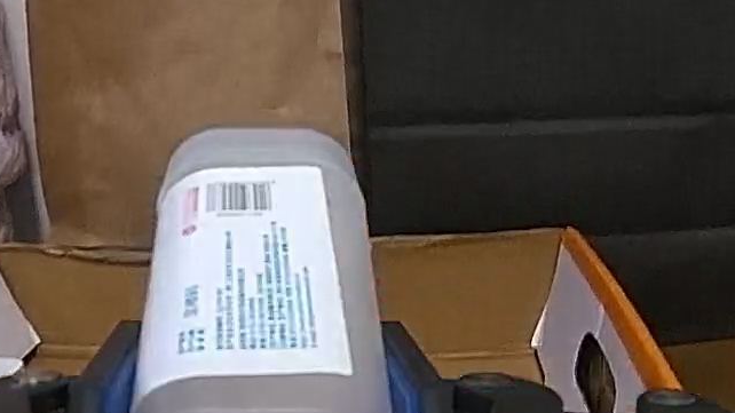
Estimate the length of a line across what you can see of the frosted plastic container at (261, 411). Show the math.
True size: about 3.3 cm
Opposite edges: (140, 351), (381, 351)
Size in pixels = 381 - 140 = 241 px
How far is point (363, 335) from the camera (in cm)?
11.6
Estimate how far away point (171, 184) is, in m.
0.154
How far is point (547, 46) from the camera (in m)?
0.419
